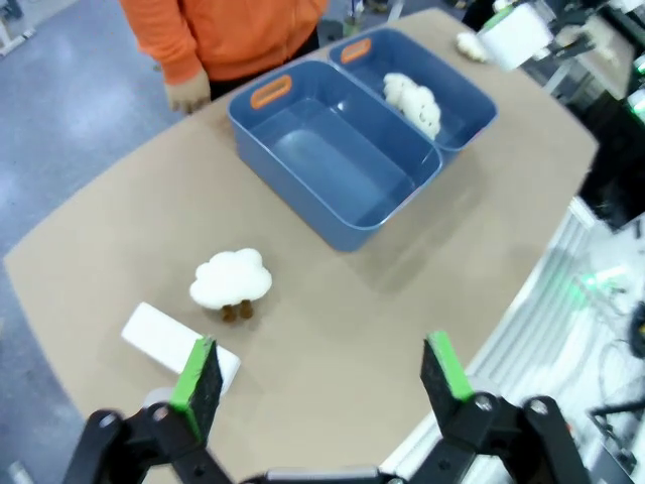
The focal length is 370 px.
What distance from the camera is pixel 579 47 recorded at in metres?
0.297

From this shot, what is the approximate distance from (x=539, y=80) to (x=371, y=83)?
7.981 ft

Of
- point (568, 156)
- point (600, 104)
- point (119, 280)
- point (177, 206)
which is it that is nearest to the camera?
point (119, 280)

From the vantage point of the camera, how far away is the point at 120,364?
41.2 centimetres

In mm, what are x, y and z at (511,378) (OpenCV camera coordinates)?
(378, 262, 633)

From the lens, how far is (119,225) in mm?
483

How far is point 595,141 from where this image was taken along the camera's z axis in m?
0.756

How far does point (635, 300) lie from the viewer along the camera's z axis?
693 mm

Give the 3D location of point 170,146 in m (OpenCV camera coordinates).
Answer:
(-0.247, -0.164, 0.546)

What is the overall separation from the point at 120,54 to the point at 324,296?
2201mm

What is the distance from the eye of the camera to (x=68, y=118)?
1573 mm

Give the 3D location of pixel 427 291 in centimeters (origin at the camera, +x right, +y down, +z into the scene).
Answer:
(15.4, 6.5, 51.8)

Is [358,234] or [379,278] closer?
[358,234]

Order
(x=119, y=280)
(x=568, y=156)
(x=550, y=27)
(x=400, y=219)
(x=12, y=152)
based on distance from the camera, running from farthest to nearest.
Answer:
1. (x=12, y=152)
2. (x=568, y=156)
3. (x=400, y=219)
4. (x=119, y=280)
5. (x=550, y=27)

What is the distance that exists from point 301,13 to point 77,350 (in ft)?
2.408

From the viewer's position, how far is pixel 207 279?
0.434 metres

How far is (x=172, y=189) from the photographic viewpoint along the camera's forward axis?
51.9 cm

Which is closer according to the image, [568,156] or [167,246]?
[167,246]

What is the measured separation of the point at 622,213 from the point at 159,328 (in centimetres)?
262.6

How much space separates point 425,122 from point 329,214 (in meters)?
0.267

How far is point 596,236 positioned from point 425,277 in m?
0.650

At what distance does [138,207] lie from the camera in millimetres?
499

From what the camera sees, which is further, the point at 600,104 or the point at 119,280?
the point at 600,104
